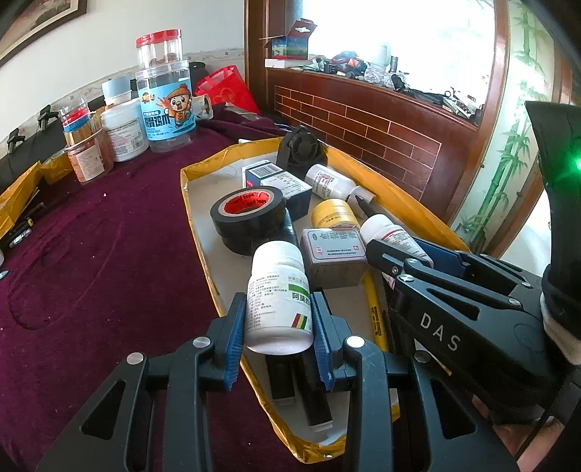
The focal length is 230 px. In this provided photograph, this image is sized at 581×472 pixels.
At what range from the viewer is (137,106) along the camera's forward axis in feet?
0.961

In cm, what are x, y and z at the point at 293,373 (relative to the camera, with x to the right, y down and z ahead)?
(0.3, 7.9, 11.5)

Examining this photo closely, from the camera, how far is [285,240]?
168mm

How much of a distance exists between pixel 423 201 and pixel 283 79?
924mm

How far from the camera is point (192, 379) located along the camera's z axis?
5.5cm

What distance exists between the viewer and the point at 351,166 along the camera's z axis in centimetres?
25.2

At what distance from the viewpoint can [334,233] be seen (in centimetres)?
16.9

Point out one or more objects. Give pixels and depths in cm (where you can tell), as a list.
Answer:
- yellow-rimmed cardboard tray (200, 234)
- green-labelled bottle (277, 293): 10.0 cm

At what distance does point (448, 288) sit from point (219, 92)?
114.4 cm

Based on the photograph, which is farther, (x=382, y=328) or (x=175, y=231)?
(x=175, y=231)

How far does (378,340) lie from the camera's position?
140 millimetres

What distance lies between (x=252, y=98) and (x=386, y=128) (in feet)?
2.262

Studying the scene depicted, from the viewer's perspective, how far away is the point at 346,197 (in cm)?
22.7

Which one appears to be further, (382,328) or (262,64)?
(262,64)

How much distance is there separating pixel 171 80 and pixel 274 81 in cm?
105.3

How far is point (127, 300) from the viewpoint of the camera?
151 mm

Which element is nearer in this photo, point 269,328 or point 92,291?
point 269,328

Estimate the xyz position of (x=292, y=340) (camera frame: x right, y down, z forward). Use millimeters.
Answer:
(1, 45, 92)
